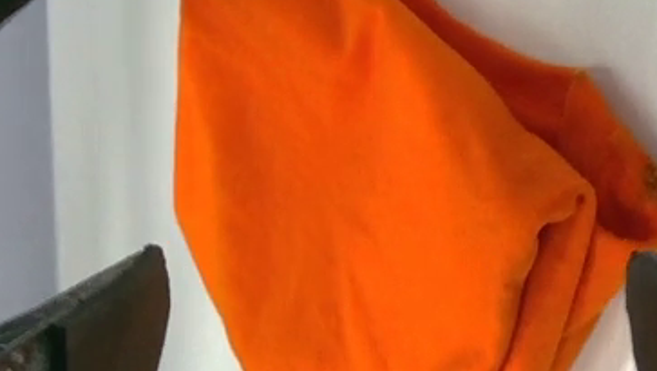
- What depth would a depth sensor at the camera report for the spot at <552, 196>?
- 20.2 centimetres
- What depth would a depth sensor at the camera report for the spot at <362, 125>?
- 27.5 centimetres
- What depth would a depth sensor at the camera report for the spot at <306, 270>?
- 31.9 centimetres
